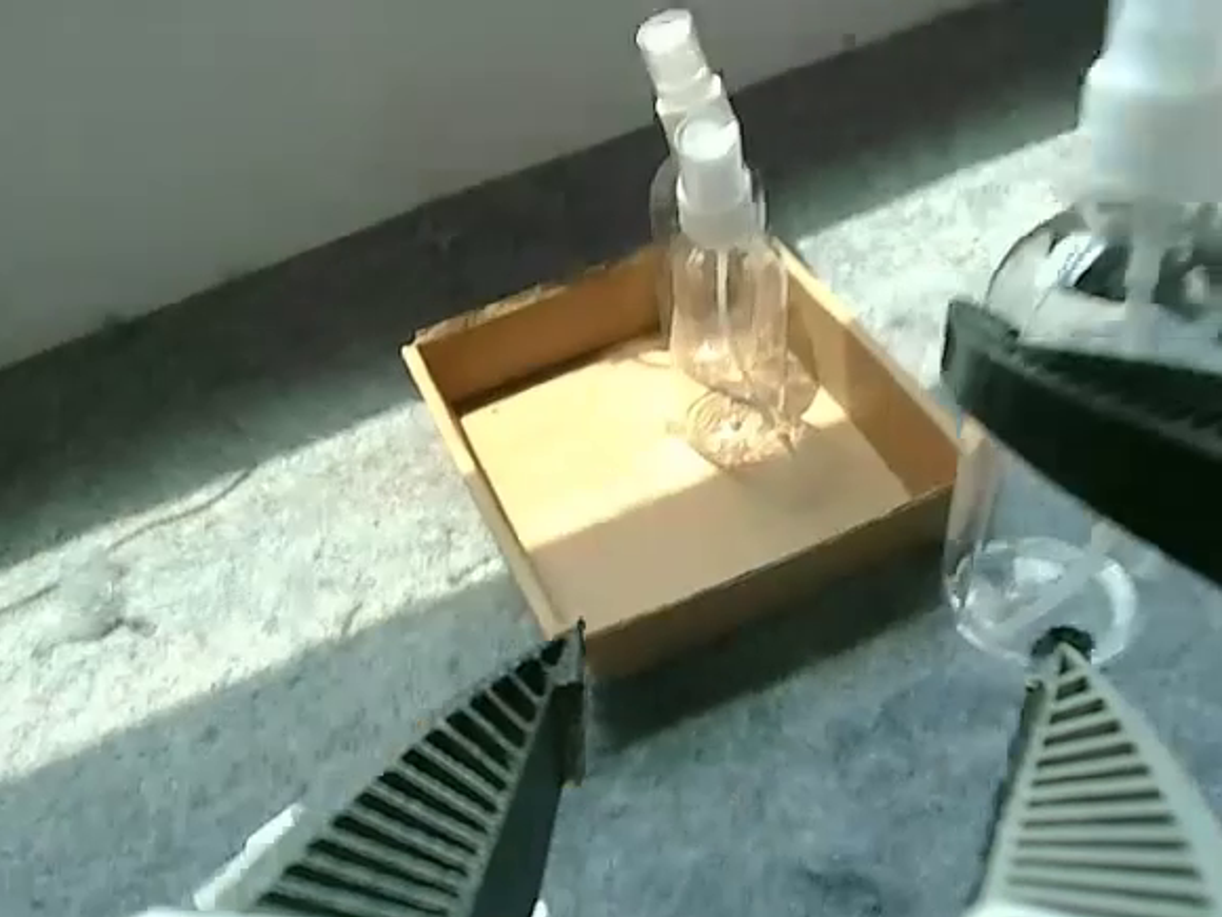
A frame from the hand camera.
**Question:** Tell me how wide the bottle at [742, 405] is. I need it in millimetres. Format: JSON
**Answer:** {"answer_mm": 38}

